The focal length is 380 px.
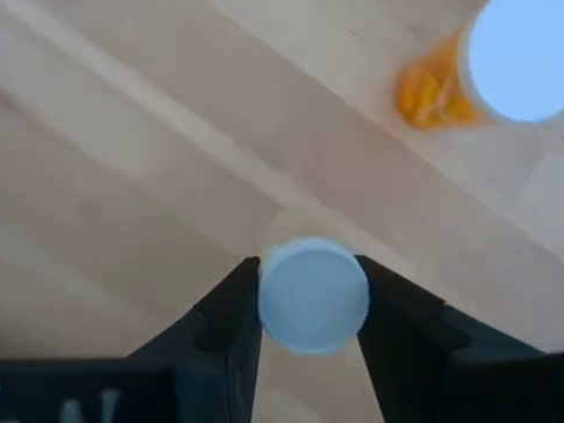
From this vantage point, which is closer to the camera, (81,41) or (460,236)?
(81,41)

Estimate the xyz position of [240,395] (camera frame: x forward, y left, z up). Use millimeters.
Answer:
(73, 8, -35)

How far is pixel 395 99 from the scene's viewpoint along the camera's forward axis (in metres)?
0.194

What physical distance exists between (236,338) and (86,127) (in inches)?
6.15

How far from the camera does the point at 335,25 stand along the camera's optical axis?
7.40 inches

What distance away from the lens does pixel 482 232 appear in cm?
20.5

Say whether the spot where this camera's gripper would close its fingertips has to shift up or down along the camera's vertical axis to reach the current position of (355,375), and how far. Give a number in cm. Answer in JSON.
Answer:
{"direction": "down", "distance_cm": 6.9}

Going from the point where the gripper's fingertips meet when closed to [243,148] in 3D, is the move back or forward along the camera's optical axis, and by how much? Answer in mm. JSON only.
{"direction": "forward", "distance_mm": 79}

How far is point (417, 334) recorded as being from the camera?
0.227 feet

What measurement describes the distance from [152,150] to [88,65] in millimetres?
49

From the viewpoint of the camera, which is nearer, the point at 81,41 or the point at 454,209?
the point at 81,41

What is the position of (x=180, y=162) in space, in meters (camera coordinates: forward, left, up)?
(0.186, 0.050, 0.024)

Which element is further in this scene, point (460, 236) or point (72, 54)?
point (460, 236)

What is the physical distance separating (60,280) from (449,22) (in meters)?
0.232

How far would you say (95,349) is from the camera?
0.189m

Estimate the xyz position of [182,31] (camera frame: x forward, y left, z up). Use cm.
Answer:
(18.1, 4.7, 8.6)

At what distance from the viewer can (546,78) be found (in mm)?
132

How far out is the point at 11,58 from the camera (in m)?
0.173

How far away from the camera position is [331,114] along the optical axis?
192 mm

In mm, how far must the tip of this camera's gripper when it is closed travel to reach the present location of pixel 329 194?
92

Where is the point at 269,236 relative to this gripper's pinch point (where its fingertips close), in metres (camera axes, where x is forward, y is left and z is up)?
(0.084, 0.013, 0.006)

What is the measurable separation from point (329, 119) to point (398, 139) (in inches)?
1.46

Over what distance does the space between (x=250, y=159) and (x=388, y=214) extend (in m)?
0.076

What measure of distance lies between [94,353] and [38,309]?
1.38 inches

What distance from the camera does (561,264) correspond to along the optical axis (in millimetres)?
211
